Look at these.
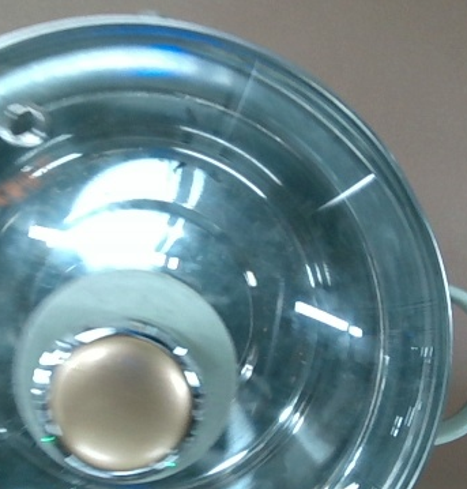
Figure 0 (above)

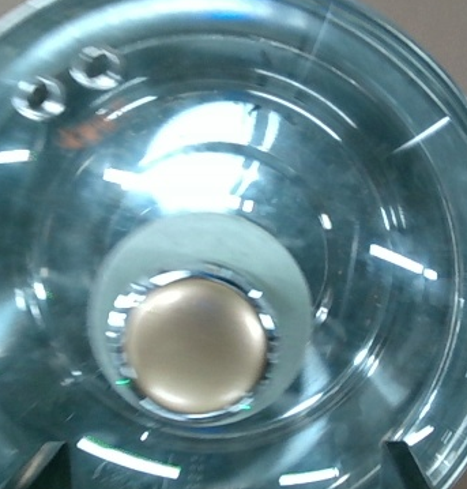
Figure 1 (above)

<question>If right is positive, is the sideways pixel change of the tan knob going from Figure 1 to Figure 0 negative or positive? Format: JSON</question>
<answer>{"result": "negative"}</answer>
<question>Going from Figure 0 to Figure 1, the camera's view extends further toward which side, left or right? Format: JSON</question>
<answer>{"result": "left"}</answer>
